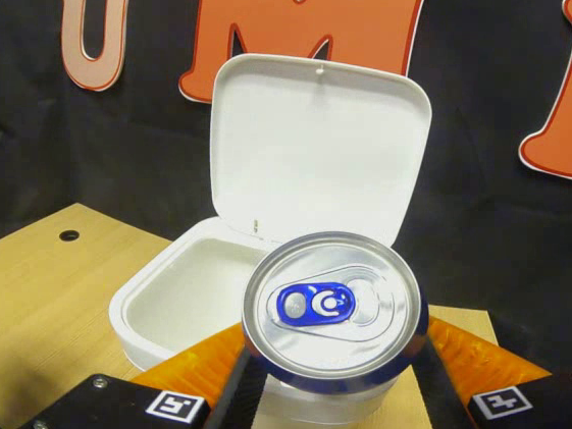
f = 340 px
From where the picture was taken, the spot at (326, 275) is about 4.8 inches away.
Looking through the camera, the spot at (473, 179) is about 15.5 inches away.
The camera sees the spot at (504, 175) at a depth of 14.7 inches.
